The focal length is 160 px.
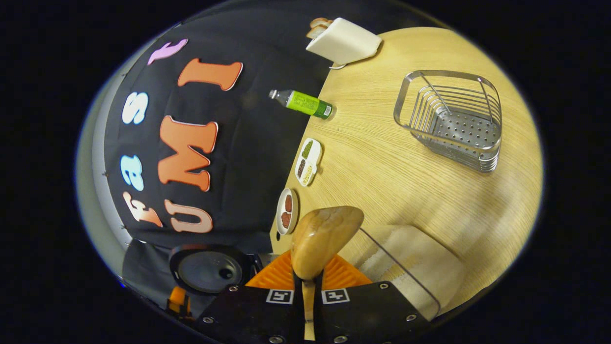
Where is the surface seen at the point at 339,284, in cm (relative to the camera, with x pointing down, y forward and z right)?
(8.1, 7.4, 2.2)

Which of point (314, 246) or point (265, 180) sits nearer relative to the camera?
point (314, 246)

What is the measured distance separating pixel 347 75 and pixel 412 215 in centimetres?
50.6

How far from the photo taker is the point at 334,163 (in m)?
0.424

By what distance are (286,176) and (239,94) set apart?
502 mm

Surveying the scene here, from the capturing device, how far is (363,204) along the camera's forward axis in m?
0.286

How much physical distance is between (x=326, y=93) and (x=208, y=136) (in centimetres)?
54.3

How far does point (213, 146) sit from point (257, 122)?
0.236 m

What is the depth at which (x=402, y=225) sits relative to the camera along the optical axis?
0.185 m

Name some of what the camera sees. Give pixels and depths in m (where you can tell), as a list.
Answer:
- small plate (287, 211): 0.635 m
- wooden spoon (324, 238): 0.078 m
- clear rice container (408, 262)
- green bottle (302, 102): 0.412 m
- white toaster (341, 43)
- wooden table (384, 159): 0.261 m

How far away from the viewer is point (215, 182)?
693mm

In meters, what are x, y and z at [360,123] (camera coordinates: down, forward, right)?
(-0.132, 0.343, 0.131)

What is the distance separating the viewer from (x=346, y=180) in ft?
1.175

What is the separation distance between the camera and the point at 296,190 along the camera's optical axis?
25.16 inches

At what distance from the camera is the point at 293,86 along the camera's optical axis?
593 mm

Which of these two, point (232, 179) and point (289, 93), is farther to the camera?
point (232, 179)

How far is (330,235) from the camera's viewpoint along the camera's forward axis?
78mm

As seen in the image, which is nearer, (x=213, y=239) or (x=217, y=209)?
(x=217, y=209)
